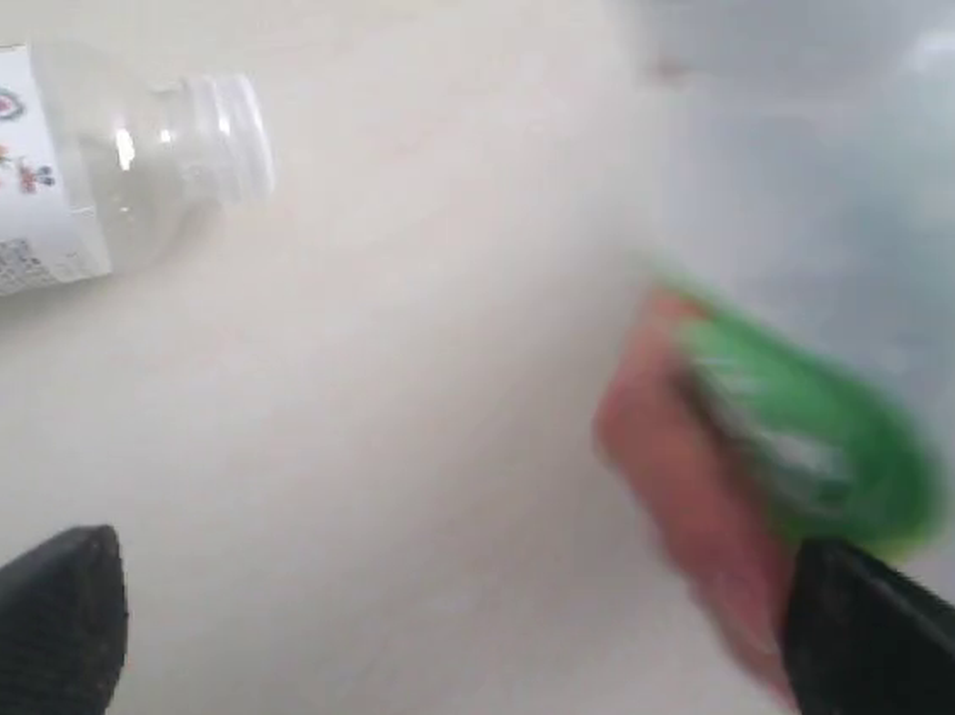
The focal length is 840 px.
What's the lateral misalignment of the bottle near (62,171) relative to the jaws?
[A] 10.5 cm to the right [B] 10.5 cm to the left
B
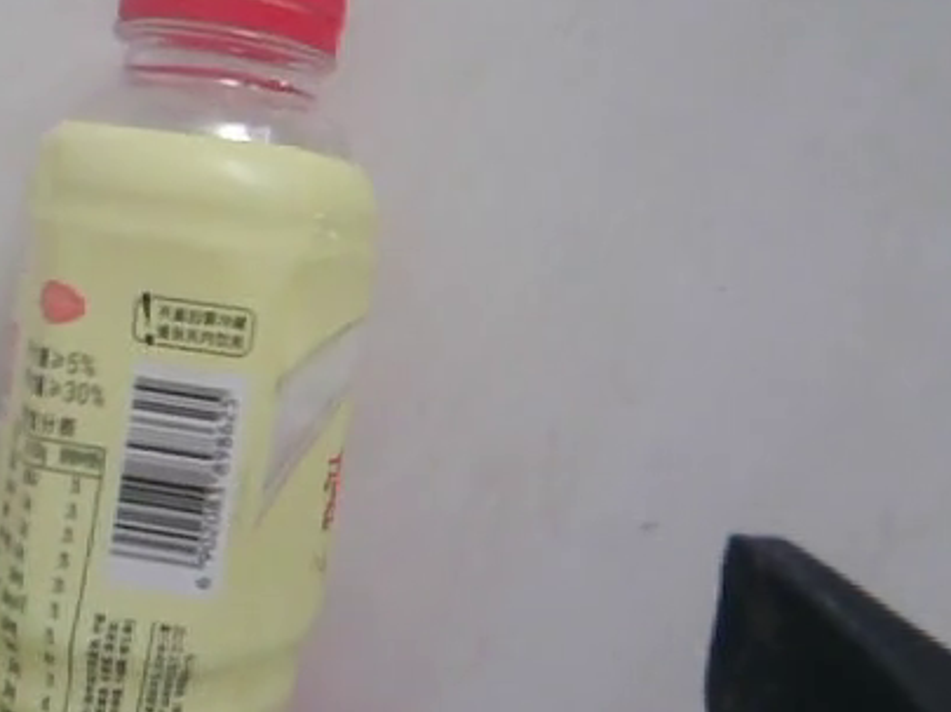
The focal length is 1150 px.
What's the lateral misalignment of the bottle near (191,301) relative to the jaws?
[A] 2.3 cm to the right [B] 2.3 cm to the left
B
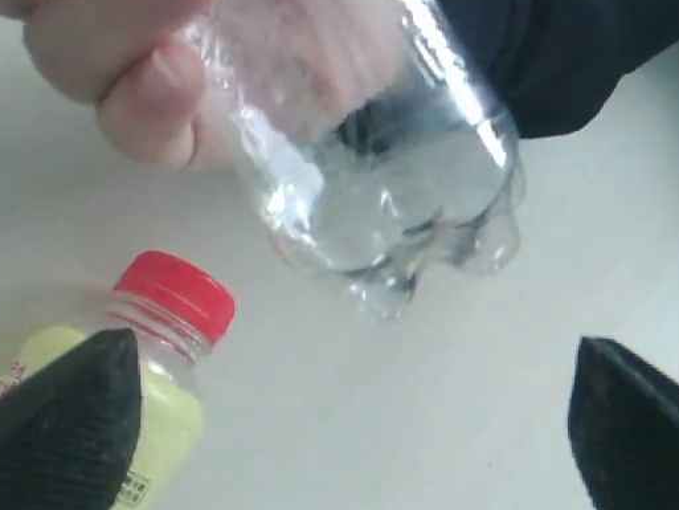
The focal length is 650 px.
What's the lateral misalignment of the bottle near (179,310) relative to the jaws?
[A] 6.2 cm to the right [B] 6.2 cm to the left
B
